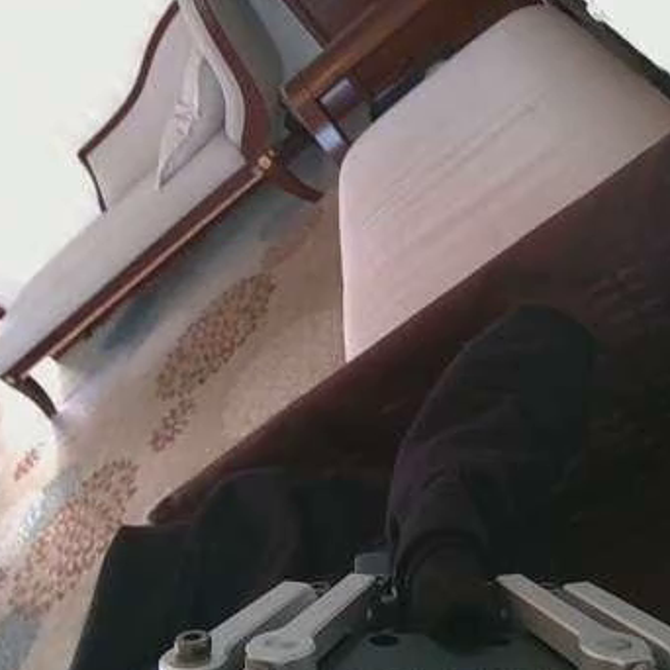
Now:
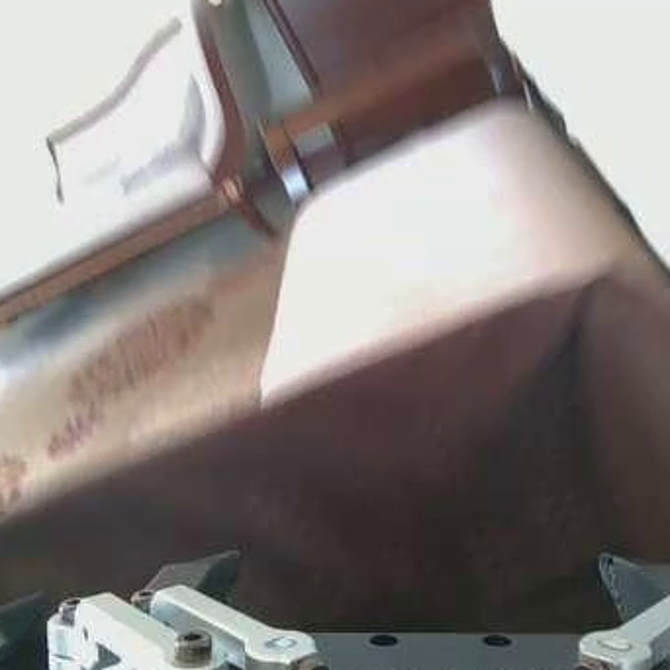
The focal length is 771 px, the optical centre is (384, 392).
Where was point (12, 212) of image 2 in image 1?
[63, 232]
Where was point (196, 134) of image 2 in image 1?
[217, 112]
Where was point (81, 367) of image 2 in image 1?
[162, 364]
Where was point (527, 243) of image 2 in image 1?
[574, 138]
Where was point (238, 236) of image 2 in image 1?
[282, 207]
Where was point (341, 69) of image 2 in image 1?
[343, 12]
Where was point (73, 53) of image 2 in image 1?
[83, 64]
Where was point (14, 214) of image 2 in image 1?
[65, 233]
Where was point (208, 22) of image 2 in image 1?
out of view
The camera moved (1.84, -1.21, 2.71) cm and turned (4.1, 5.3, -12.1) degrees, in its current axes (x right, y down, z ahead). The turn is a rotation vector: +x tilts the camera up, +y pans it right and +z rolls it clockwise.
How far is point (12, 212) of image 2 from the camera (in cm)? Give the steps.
Same point in image 1: (63, 232)
Lens distortion: small
With the camera's turn undone = (63, 232) rotated by (-4.1, -5.3, 12.1) degrees = (19, 210)
Disparity in x = 19 - 12 = 7 px, too small to triangulate
Depth by eye ≈ 334.8 cm
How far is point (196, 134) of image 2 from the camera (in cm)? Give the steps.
Same point in image 1: (217, 112)
Lens distortion: small
With the camera's turn undone = (217, 112) rotated by (-4.1, -5.3, 12.1) degrees = (203, 132)
Disparity in x = 203 - 196 = 7 px, too small to triangulate
Depth by eye ≈ 262.7 cm
